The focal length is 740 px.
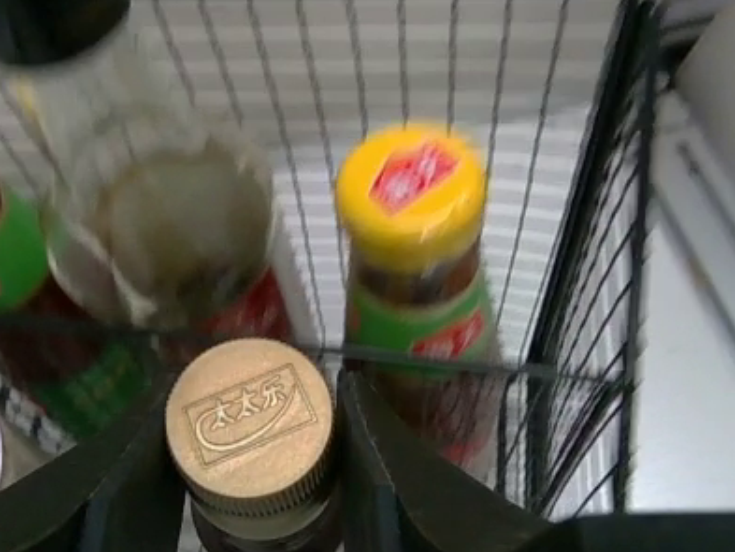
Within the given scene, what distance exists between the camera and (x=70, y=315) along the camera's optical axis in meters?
0.240

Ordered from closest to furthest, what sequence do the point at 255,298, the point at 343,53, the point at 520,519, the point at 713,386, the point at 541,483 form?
the point at 520,519
the point at 255,298
the point at 541,483
the point at 713,386
the point at 343,53

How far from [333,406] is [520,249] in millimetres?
317

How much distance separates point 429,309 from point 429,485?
9.4 cm

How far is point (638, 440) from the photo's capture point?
36.4 centimetres

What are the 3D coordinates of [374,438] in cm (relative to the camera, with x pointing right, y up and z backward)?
(0.1, -2.3, -10.5)

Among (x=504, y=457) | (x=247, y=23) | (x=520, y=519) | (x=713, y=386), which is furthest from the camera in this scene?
(x=247, y=23)

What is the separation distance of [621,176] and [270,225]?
0.104 m

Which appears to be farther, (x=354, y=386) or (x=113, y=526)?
(x=354, y=386)

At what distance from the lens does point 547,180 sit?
0.448m

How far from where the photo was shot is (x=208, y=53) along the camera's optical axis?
0.419 metres

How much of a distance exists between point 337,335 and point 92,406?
0.485ft

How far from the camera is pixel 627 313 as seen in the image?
0.175 meters

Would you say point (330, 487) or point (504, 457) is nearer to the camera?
point (330, 487)

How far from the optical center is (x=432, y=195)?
161 millimetres

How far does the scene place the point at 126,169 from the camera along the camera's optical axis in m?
0.160

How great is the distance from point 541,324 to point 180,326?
0.554ft

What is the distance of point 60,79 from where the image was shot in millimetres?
132

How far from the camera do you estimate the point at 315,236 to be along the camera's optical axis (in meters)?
0.432

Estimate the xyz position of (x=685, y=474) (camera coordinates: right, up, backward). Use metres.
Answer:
(0.146, -0.092, -0.354)

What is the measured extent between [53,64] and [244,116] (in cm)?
34.4

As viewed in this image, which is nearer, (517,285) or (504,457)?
(504,457)

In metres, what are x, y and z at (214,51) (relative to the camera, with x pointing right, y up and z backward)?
(-0.088, 0.129, -0.421)
